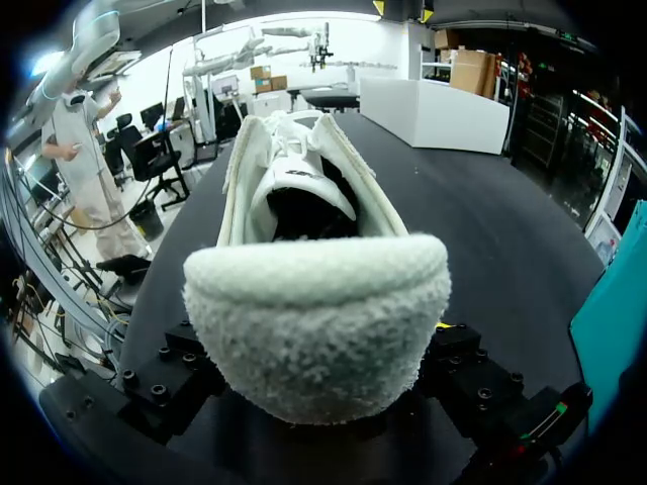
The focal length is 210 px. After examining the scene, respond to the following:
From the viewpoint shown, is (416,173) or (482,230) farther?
(416,173)

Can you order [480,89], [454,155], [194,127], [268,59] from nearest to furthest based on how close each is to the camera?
[454,155] → [194,127] → [480,89] → [268,59]

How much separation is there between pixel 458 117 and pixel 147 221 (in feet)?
6.29

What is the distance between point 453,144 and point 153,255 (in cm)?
186.0

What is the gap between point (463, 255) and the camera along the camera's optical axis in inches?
6.73

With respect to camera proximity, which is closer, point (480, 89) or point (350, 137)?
point (350, 137)

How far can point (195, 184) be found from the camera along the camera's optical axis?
1656 mm

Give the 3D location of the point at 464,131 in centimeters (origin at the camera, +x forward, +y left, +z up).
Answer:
(35.9, -31.0, 23.7)

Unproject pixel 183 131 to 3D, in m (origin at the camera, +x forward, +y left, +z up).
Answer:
(1.793, 1.589, 1.196)

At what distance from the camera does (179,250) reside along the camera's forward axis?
0.629ft

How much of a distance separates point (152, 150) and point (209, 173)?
2334 mm

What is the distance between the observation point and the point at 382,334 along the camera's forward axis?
4.0 centimetres

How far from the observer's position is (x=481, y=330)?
0.379 ft

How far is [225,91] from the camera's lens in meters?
3.09

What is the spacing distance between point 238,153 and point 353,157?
0.06 metres

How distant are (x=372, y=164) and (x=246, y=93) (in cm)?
419.8

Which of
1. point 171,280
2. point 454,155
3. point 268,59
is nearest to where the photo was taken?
point 171,280

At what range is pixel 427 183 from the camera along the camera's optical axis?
0.886 ft

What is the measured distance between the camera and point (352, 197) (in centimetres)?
10.8

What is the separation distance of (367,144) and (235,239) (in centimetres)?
37.6

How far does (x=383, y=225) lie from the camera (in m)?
0.09

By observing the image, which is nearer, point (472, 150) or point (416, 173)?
point (416, 173)

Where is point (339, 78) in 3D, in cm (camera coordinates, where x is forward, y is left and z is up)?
(310.3, -25.4, 292.1)
